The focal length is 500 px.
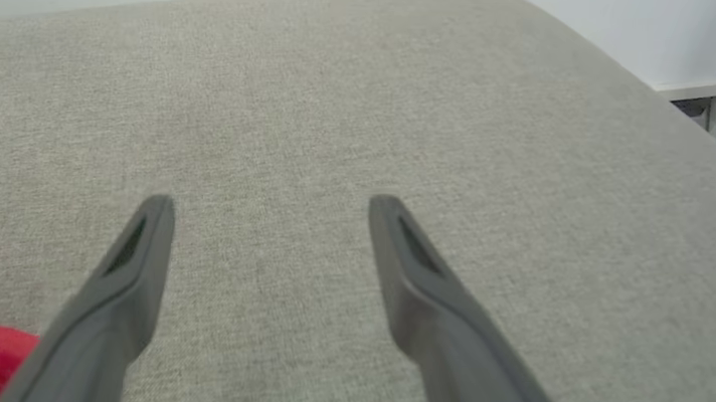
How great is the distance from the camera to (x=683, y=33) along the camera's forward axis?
0.805m

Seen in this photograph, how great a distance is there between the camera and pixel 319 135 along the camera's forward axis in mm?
246

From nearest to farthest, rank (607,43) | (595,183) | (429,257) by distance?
(429,257), (595,183), (607,43)

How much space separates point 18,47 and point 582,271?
0.344 m

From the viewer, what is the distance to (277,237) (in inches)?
7.73

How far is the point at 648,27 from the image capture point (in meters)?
0.775

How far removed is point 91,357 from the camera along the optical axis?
66 mm

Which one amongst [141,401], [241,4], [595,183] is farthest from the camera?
[241,4]

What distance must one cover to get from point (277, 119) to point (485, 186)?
0.345 feet

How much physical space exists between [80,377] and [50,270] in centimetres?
13.2

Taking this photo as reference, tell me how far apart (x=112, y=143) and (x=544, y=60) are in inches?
10.62

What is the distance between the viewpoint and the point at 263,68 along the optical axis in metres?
0.284

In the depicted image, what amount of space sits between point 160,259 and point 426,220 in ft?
0.471

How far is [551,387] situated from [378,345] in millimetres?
56

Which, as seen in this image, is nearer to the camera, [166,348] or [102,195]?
[166,348]

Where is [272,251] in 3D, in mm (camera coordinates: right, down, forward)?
(-34, 20, 192)

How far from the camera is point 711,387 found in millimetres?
182

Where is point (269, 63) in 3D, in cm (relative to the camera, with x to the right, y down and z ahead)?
(-5.4, -8.3, 29.0)

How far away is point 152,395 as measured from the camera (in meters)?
0.147

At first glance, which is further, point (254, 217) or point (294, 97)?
point (294, 97)

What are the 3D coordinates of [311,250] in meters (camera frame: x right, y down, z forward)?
(-0.019, 0.019, 0.195)

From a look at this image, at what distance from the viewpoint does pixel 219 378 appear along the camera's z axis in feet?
0.510

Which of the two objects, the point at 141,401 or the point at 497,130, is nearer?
the point at 141,401
